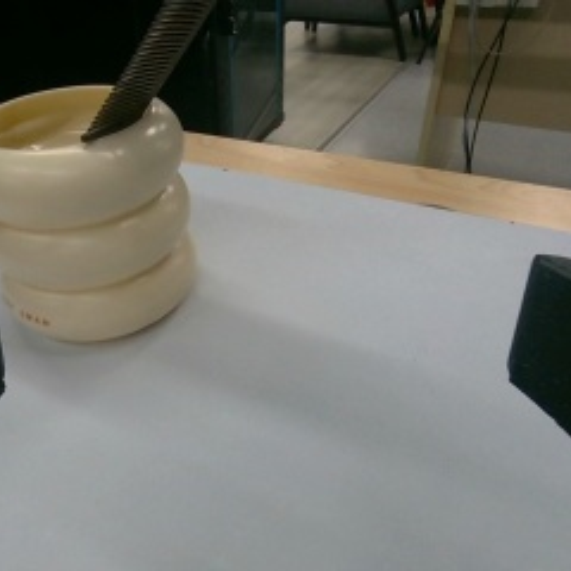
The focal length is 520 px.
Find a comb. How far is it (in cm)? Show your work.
Pixel: (129, 105)
Endpoints: (131, 59), (163, 79)
Size in the image = √((163 − 131)² + (79 − 59)²) = 38 px
Physical size ≈ 1.5 cm
Depth = focal length × physical size ÷ size in the image = 520 × 1.5 ÷ 38 = 20.5 cm
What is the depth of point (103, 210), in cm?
20.9
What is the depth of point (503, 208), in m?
0.37
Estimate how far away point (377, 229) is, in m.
0.32
